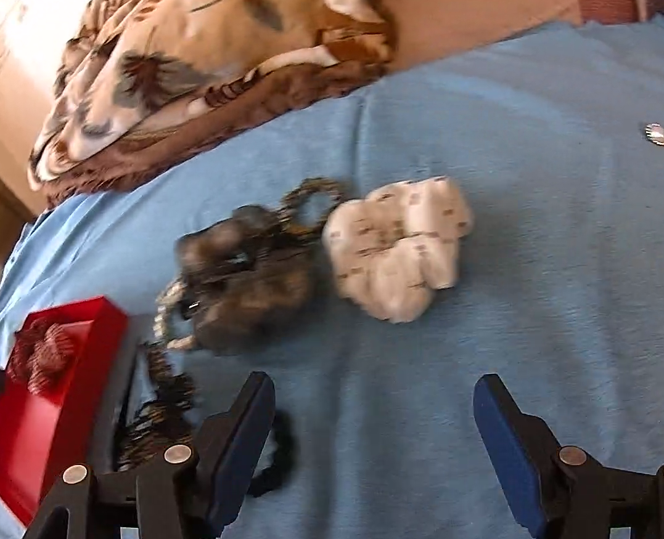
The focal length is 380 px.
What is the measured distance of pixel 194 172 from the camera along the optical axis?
1.513ft

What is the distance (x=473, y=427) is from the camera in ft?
0.50

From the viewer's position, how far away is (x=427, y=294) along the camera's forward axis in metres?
0.19

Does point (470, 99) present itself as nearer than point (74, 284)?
Yes

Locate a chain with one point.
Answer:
(656,133)

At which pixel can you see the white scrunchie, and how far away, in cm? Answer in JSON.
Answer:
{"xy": [404, 248], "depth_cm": 19.0}

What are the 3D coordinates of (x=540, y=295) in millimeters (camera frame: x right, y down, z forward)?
(105, 13, 172)

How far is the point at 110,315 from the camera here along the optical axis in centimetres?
30.8

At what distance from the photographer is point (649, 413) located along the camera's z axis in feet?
0.37

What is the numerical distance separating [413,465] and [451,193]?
0.14 meters

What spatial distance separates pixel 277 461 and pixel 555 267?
179mm

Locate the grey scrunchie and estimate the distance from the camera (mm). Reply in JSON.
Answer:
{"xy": [244, 273], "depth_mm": 218}

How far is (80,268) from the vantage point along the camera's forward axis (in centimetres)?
46.1

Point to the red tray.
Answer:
(40, 445)

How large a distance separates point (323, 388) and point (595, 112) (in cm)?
28.2

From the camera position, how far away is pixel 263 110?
0.46m

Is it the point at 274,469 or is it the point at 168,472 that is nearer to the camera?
the point at 168,472

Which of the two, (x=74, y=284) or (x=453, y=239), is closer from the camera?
(x=453, y=239)

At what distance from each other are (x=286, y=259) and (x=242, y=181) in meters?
0.19

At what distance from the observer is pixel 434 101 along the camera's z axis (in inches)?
12.68

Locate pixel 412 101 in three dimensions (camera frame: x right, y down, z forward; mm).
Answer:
(75, -164, 338)
